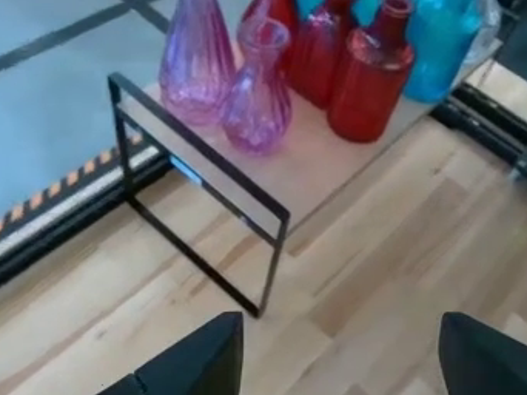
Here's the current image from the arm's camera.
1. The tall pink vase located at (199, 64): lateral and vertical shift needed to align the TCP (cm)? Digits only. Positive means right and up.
[-9.7, 5.8]
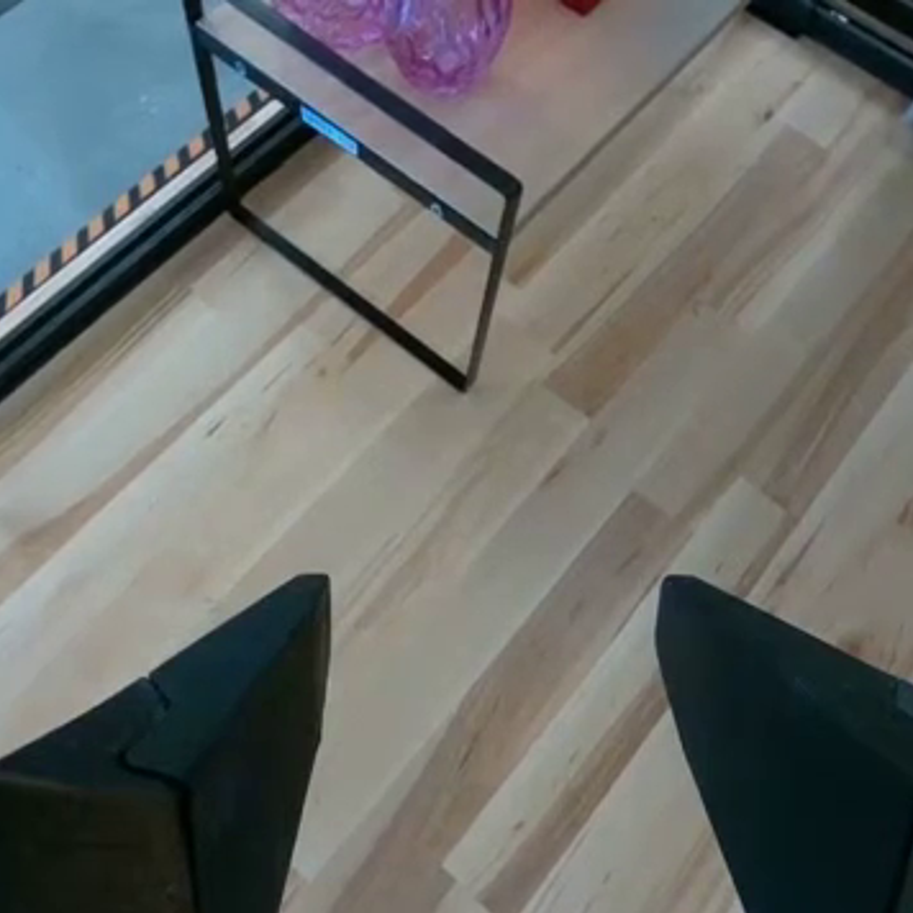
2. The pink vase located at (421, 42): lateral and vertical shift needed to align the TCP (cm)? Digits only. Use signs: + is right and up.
[-1.6, 10.9]
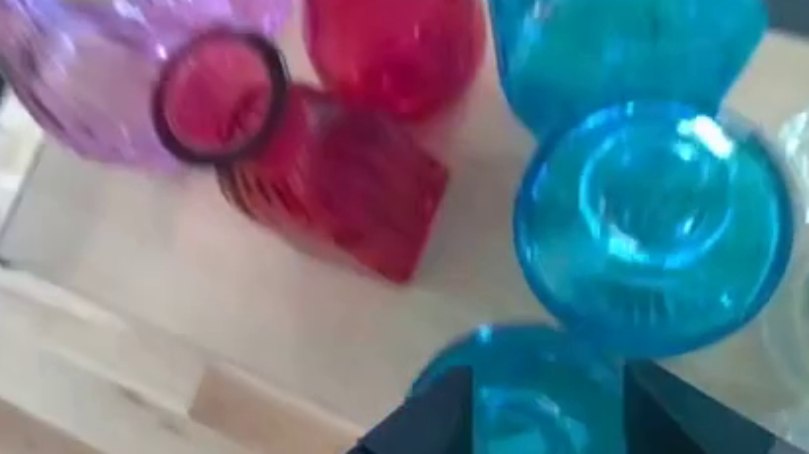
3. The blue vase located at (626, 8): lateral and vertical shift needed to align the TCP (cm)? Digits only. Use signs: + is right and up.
[2.2, 6.3]
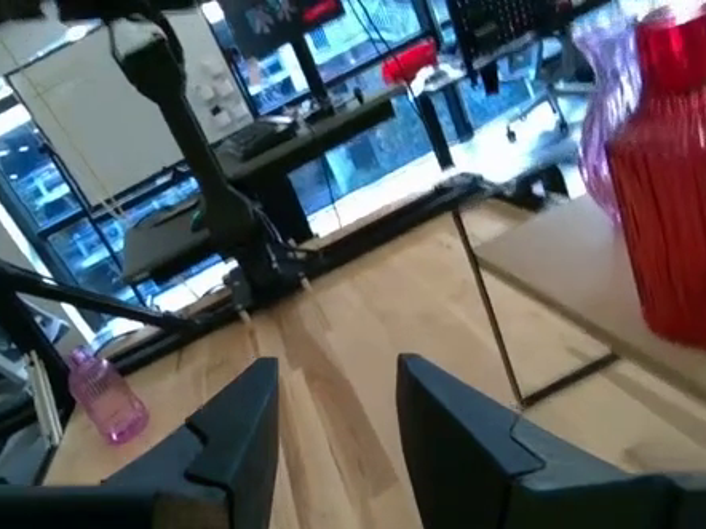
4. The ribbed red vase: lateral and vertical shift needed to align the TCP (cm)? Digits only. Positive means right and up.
[12.8, 4.0]
